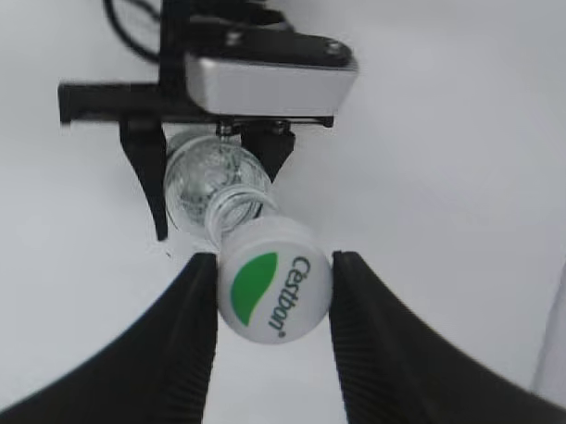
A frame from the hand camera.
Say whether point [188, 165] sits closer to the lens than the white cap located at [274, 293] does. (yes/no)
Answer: No.
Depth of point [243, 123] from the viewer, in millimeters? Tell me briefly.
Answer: Estimated at 251 mm.
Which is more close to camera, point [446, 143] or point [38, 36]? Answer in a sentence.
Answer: Pretty sure it's point [38, 36].
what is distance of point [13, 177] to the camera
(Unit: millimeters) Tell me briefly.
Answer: Depth: 306 mm.
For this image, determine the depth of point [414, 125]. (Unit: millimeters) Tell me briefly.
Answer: 391 mm.
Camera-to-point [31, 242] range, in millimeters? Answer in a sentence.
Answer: That's 318 mm.
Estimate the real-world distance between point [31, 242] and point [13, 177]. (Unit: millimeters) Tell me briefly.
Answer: Best guess: 46 mm.
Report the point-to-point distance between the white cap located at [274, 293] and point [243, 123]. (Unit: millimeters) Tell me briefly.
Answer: approx 158 mm
